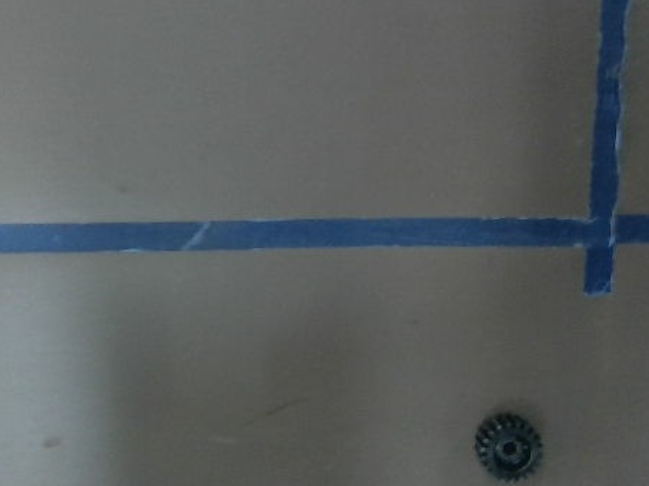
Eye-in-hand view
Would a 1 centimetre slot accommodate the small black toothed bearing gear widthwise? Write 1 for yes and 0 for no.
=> 0
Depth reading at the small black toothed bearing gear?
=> 23.6 centimetres
